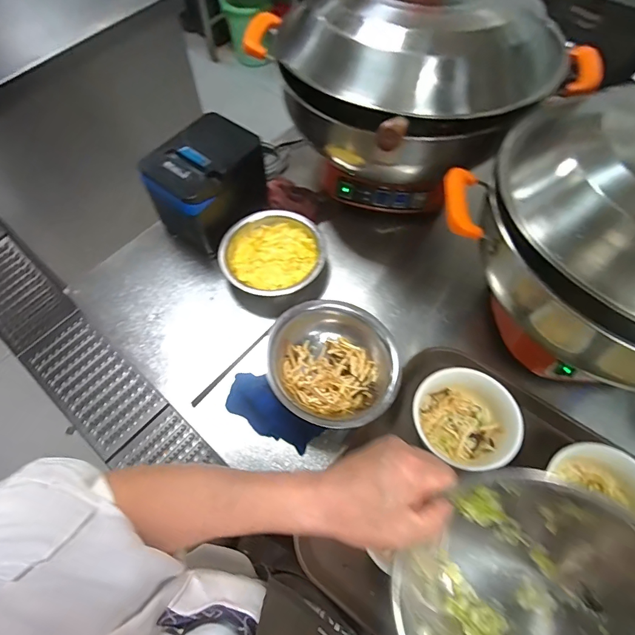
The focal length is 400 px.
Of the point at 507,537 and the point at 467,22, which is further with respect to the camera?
the point at 467,22

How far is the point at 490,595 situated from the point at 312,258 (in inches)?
19.92

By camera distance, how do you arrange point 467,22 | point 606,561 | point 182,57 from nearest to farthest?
point 606,561 < point 467,22 < point 182,57

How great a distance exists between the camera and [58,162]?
148.3cm

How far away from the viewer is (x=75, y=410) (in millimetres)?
1411

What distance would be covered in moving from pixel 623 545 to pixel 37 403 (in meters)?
1.887

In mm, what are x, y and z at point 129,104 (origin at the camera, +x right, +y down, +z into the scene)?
(-664, -739, 1405)

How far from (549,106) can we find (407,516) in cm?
55.3

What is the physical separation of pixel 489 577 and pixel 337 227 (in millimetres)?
606

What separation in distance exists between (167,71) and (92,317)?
3.743 feet

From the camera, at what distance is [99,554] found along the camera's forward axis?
0.217 meters

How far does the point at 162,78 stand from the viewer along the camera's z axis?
1.416m

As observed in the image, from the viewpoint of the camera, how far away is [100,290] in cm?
67.7

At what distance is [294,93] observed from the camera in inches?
25.69

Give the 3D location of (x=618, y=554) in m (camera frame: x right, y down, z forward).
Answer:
(0.226, 0.181, 0.301)

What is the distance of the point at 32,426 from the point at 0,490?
1.669 m

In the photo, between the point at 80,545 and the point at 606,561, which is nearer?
the point at 80,545

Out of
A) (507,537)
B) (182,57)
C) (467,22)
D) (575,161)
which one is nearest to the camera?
(507,537)

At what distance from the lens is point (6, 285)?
1.748 meters

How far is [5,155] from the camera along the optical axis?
4.779ft

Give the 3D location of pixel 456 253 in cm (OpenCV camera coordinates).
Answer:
(28.8, -13.0, 86.4)

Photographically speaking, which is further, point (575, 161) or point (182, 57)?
point (182, 57)

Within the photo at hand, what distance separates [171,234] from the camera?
2.493ft
